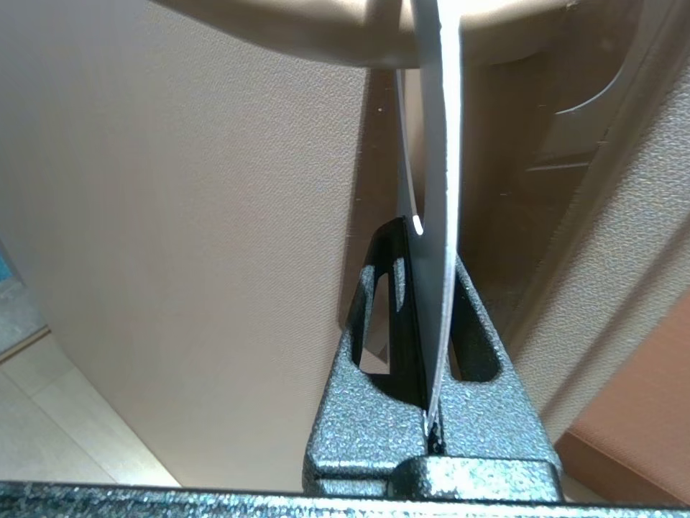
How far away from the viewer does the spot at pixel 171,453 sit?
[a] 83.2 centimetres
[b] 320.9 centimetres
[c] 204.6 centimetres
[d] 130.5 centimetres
a
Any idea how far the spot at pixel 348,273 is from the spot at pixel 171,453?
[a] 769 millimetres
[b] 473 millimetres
a
